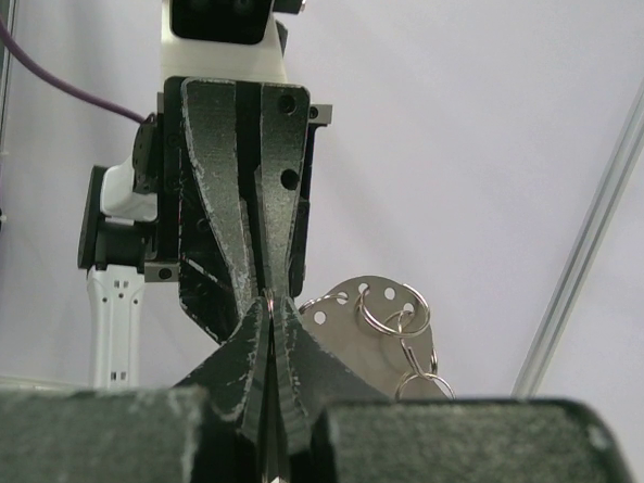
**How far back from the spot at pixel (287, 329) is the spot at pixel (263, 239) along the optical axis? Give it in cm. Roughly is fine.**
Around 6 cm

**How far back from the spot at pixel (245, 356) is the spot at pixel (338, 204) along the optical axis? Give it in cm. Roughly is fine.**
Around 68 cm

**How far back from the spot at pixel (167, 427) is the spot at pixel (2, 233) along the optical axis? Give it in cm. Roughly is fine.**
Around 62 cm

